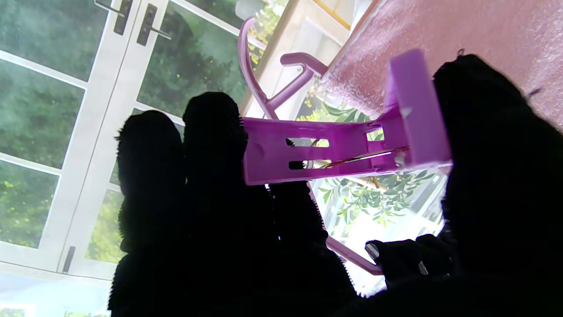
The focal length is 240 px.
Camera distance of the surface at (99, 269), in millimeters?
549 millimeters

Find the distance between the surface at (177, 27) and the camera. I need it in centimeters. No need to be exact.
46 centimeters

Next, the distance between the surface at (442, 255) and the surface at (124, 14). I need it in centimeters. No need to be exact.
60 centimeters

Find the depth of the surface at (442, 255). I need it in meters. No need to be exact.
0.25 meters

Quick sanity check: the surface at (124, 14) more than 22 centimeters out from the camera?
yes

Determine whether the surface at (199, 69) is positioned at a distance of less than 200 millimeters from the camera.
no

